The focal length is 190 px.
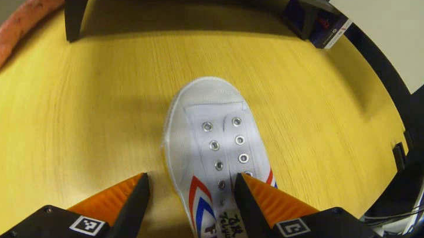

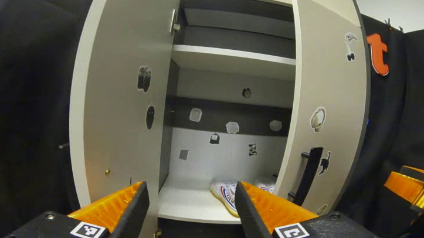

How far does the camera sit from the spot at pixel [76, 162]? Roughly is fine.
11 cm
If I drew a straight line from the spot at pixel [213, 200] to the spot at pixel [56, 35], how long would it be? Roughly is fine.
81 cm
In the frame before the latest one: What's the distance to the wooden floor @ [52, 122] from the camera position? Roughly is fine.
16 cm
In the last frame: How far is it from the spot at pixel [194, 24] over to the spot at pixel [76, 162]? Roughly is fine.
62 cm
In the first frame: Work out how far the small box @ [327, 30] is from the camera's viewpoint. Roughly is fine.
33 cm
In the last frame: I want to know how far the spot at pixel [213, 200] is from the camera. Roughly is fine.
52 cm
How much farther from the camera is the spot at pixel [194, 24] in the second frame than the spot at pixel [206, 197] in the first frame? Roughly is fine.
43 cm
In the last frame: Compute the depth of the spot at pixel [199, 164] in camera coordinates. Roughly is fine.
66 cm
